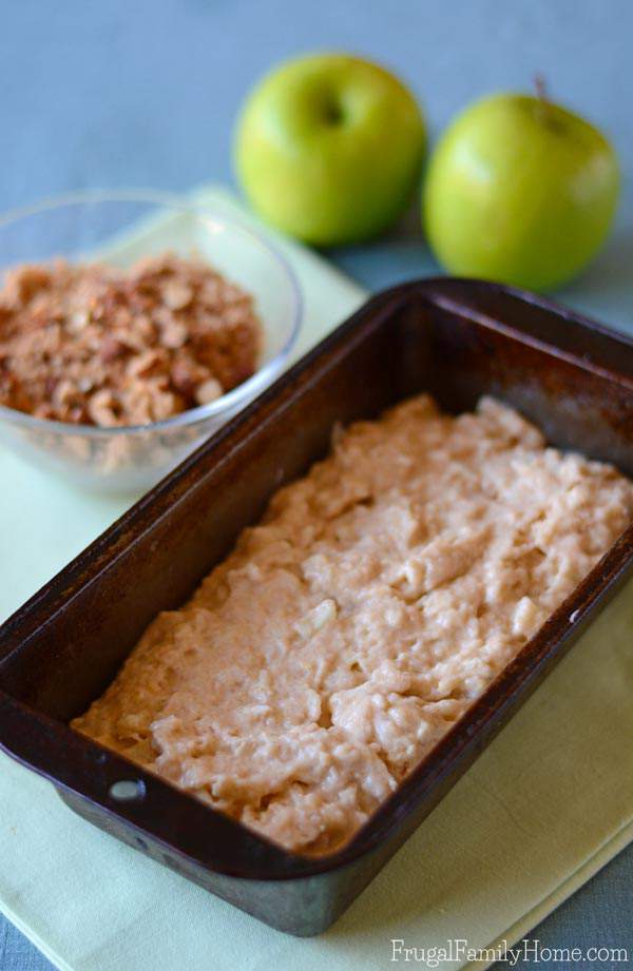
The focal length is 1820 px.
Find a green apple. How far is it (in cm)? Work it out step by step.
Position in the image: (519, 193)
Edge pixels: (428, 239), (610, 147)
Size in the image = sqrt((610 - 428)**2 + (239 - 147)**2) = 204 px
True size ~ 7.6 cm
Distance from the camera = focal length * true size / size in the image = 1820 * 7.6 / 204 = 67.8 cm
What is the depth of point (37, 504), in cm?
63.7
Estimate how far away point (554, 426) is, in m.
0.613
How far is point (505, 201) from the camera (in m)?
0.672
